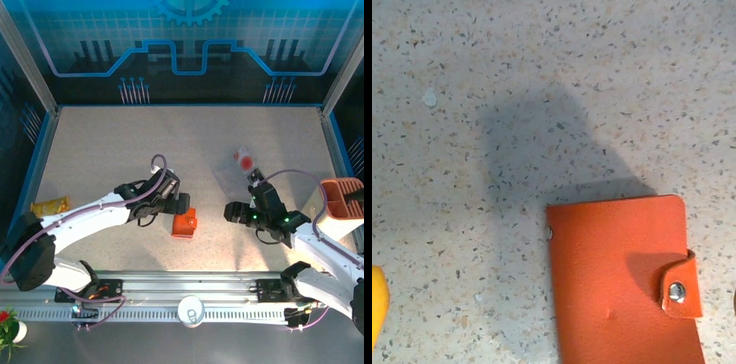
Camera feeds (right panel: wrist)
Which way should you move, and how far in each direction, so you point directly at the card holder at pixel (624, 290)? Roughly is fine. Don't use digits.
three centimetres to the right, seven centimetres down
I'd like the distance from the camera to the card holder at pixel (624, 290). Roughly is fine. Don't use digits.
eighteen centimetres
